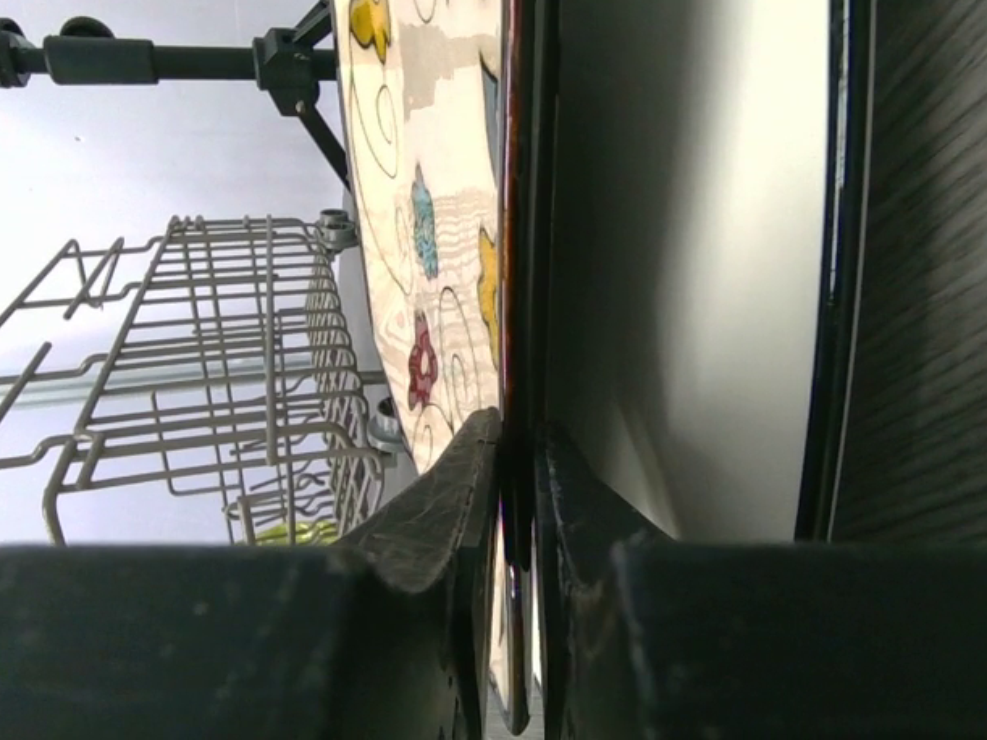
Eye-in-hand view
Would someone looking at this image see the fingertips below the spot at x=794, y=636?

no

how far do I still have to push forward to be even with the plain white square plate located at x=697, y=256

0.9 centimetres

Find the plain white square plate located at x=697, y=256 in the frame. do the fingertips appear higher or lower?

lower

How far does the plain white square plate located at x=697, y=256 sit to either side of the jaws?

3.2 centimetres to the right

